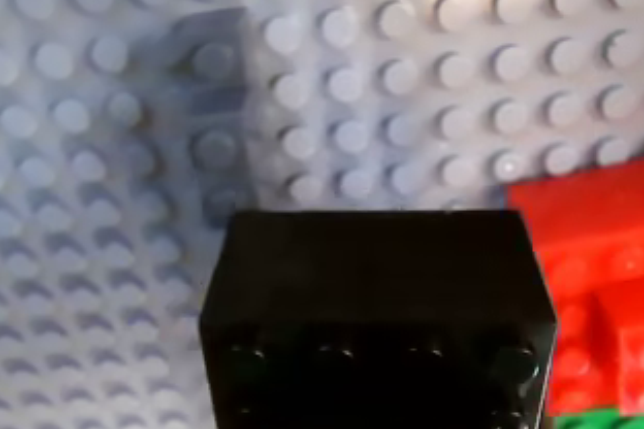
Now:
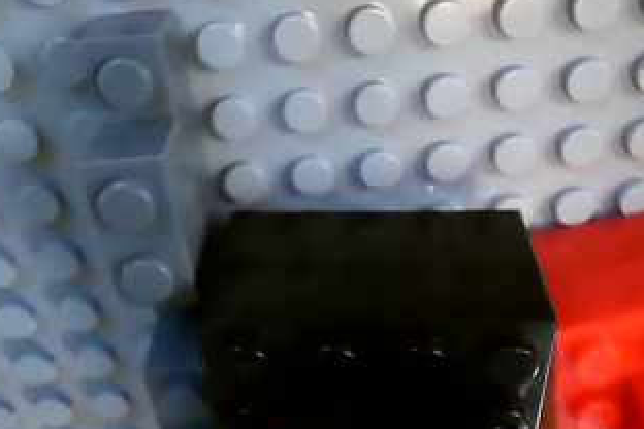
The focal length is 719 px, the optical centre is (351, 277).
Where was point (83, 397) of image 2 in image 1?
[167, 318]
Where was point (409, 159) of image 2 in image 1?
[426, 121]
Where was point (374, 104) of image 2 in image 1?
[398, 77]
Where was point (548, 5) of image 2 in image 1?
out of view
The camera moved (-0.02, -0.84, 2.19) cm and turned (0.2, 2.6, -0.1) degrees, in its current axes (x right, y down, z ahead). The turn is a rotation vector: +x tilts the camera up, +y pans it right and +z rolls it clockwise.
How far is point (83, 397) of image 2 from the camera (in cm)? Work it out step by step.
Match in image 1: (167, 318)
Lens distortion: small
With the camera's turn undone = (167, 318) rotated by (-0.2, -2.6, 0.1) degrees = (132, 321)
Parallax in y = 321 - 397 = -76 px
Pixels from centre = 321 - 277 = 44 px
Depth = (focal length * move down - pixels from centre * move ahead) / parallax = (719 * (-0.84) - 44 * 2.19) / (-76) = (-603.96 - 96.36) / (-76) = -700.32 / (-76) = 9.2 cm
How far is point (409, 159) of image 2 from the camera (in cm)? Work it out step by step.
Match in image 1: (426, 121)
Lens distortion: small
With the camera's turn undone = (426, 121) rotated by (-0.2, -2.6, 0.1) degrees = (393, 124)
Parallax in y = 124 - 159 = -35 px
Pixels from centre = 124 - 277 = -153 px
Depth = (focal length * move down - pixels from centre * move ahead) / parallax = (719 * (-0.84) - (-153) * 2.19) / (-35) = (-603.96 - (-335.07)) / (-35) = -268.89 / (-35) = 7.7 cm
